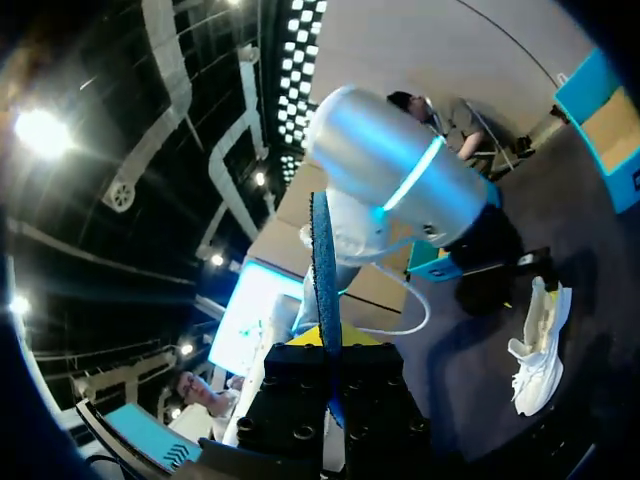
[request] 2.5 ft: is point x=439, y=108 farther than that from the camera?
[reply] Yep
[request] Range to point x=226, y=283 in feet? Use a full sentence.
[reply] Point x=226, y=283 has a depth from the camera of 20.7 ft.
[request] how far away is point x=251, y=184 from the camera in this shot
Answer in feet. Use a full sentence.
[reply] Point x=251, y=184 has a depth from the camera of 19.2 ft.
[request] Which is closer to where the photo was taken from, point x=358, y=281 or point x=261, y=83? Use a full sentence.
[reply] Depth-wise, of point x=358, y=281 and point x=261, y=83, the nearer is point x=358, y=281.
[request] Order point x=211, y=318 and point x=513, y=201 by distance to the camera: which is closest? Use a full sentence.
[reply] Comparing how far point x=211, y=318 and point x=513, y=201 are from the camera, the nearer is point x=513, y=201.
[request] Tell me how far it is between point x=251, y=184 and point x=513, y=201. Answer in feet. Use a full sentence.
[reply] The actual distance between point x=251, y=184 and point x=513, y=201 is close to 21.1 ft.
